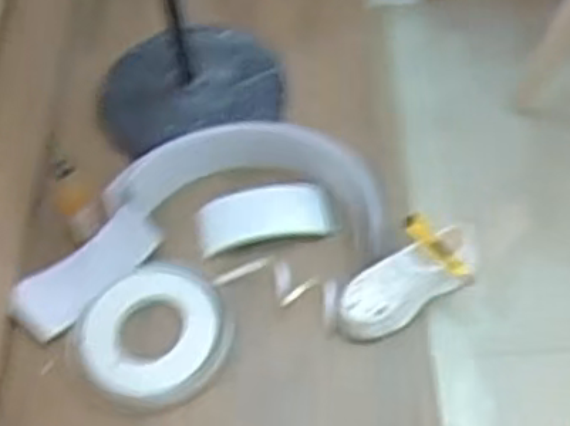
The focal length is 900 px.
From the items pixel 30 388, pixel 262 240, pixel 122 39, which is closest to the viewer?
pixel 30 388

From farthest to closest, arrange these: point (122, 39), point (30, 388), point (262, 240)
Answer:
1. point (122, 39)
2. point (262, 240)
3. point (30, 388)

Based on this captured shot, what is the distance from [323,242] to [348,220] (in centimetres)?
6.5

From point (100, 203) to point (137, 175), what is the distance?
8.7 centimetres

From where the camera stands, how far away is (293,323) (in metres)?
1.52

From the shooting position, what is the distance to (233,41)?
1.83 meters

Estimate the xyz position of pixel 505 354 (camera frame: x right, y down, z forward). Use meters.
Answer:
(0.349, 0.224, 1.410)

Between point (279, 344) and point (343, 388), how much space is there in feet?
0.43

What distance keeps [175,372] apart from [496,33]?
0.99 metres

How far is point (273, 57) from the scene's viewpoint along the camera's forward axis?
1.85m

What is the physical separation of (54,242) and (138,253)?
0.534 ft

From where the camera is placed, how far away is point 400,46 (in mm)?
1877

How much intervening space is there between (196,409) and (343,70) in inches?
30.42

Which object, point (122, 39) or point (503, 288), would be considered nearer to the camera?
point (503, 288)

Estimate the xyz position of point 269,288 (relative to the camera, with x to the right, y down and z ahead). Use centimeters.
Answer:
(-2.7, 13.0, 153.7)

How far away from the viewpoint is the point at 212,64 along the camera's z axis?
1827 mm

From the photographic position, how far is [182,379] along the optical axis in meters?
1.45

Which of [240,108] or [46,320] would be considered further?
[240,108]

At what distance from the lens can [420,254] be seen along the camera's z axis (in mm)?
1477

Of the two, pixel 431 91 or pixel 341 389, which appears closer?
pixel 341 389

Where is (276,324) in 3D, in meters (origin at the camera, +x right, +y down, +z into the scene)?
(-0.014, 0.189, 1.518)

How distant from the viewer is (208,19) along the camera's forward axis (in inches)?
71.55

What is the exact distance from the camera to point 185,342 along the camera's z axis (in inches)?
58.14
